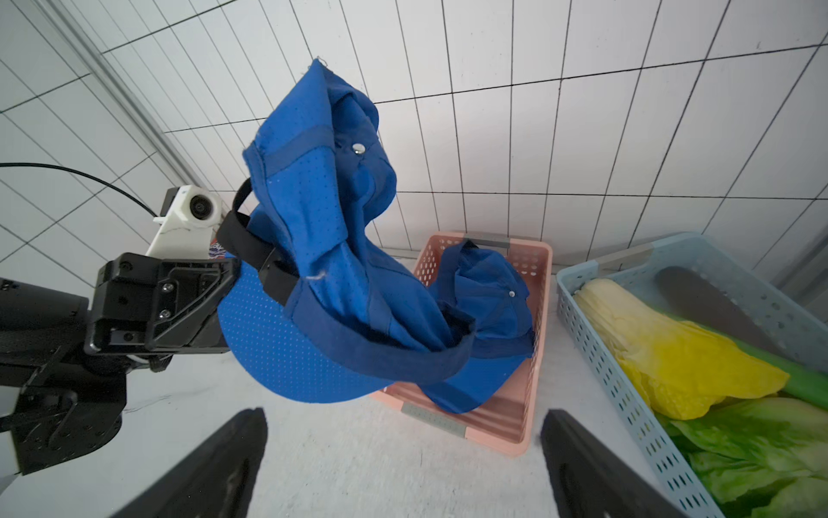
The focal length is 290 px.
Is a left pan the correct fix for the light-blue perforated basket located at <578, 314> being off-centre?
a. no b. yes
a. no
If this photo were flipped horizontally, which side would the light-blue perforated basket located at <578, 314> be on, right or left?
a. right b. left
b. left
